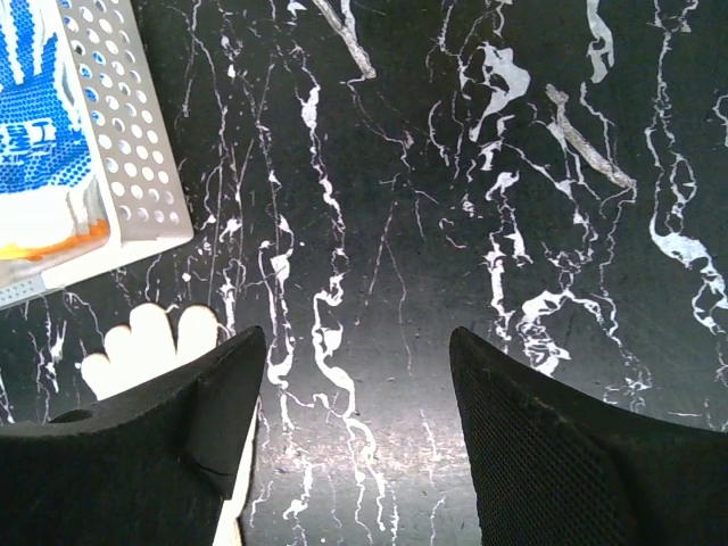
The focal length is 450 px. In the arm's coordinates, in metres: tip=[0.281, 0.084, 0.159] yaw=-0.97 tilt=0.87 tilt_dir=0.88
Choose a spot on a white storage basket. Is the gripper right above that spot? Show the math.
White storage basket: at (140, 188)
Going straight down, the gripper lands at: (429, 301)
Offset right in the image ≈ -0.177 m
Offset up in the image ≈ 0.071 m
Image right, in the arm's axes = (cos(yaw), sin(yaw)) = (cos(-0.97), sin(-0.97)) = (0.565, -0.825)
Image up, in the arm's axes = (-sin(yaw), cos(yaw)) = (0.825, 0.565)
Move = offset right × image right + offset up × image up = -0.177 × (0.565, -0.825) + 0.071 × (0.825, 0.565) = (-0.041, 0.186) m
Goal = tip + move = (0.281, 0.084) + (-0.041, 0.186) = (0.240, 0.270) m
Length of the move = √((-0.041)² + 0.186²) = 0.190 m
Lined up (within 0.02 m)? 0.190 ≥ 0.02, so no
